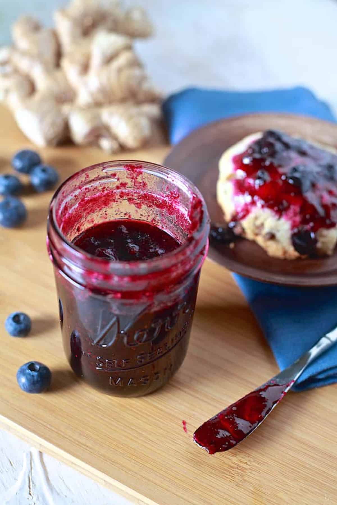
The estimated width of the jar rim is 0.07 m.
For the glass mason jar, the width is 0.07 m.
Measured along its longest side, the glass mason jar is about 0.11 m.
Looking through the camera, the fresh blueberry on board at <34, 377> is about 0.43 m away.
